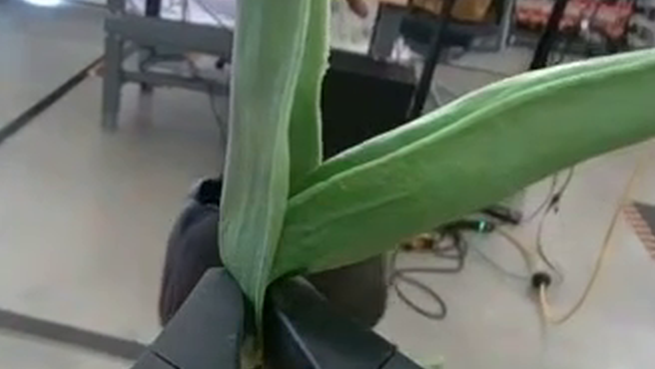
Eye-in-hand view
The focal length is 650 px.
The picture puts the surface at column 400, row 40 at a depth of 317cm.
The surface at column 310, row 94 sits 11cm from the camera.
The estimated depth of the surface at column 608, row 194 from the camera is 337cm.
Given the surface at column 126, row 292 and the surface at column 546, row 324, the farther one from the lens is the surface at column 546, row 324.
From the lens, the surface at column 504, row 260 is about 262cm away.
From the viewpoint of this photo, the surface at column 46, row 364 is 161cm away.
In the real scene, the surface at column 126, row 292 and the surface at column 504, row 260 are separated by 144cm, point to point.
